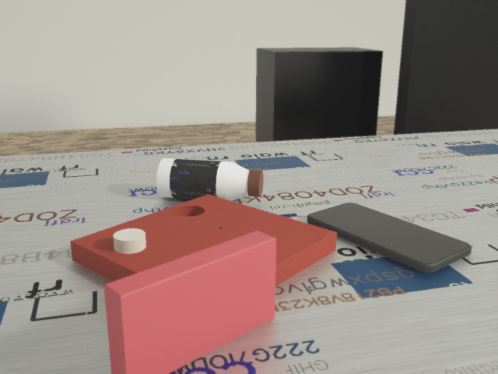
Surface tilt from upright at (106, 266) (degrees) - 0°
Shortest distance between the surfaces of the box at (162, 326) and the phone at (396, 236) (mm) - 143 millimetres
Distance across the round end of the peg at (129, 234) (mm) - 26 millimetres
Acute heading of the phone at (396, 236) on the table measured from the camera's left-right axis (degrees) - 52°
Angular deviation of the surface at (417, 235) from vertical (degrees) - 90°
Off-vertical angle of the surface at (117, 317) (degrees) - 0°
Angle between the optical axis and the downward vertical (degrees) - 72°
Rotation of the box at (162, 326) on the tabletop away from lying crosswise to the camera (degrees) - 43°
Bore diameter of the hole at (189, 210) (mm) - 31 millimetres
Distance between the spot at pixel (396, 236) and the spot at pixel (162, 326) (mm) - 268 millimetres
